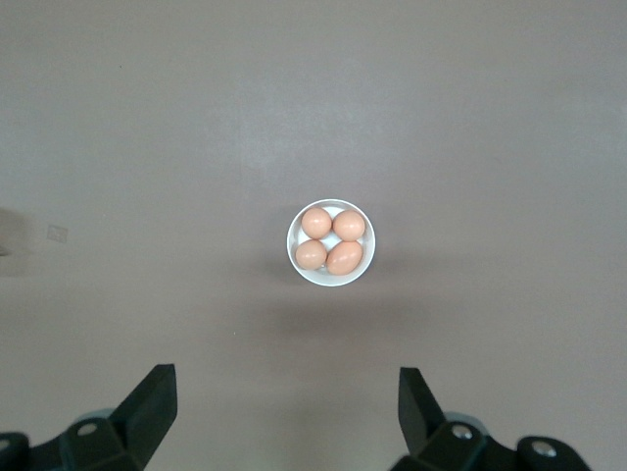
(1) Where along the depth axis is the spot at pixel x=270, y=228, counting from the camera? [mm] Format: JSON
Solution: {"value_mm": 559}
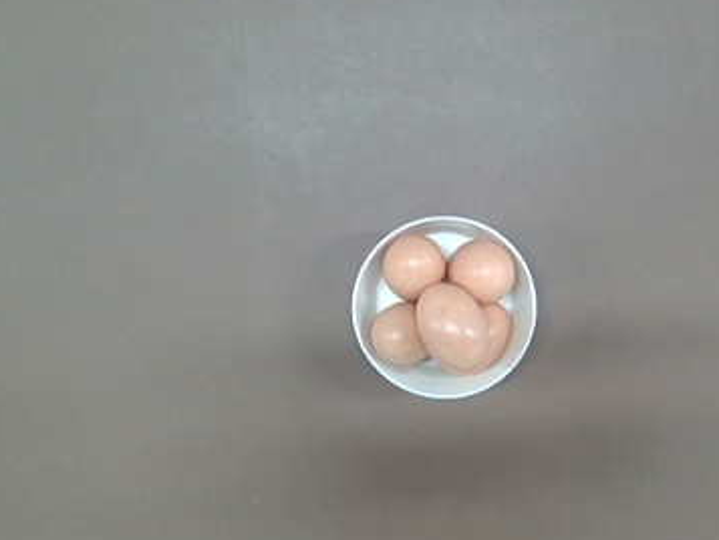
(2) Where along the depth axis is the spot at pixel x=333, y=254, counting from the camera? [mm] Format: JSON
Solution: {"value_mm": 553}
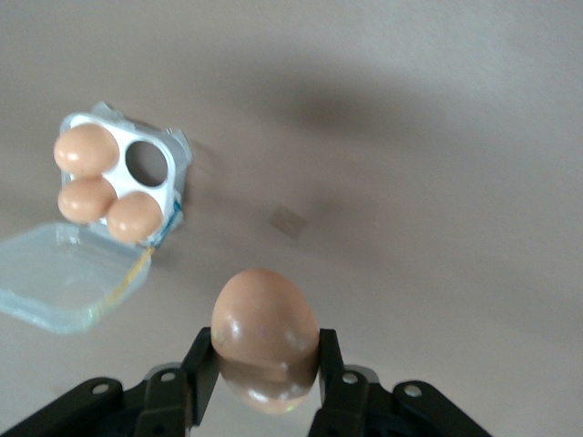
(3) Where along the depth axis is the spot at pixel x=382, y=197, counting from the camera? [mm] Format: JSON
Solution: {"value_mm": 290}
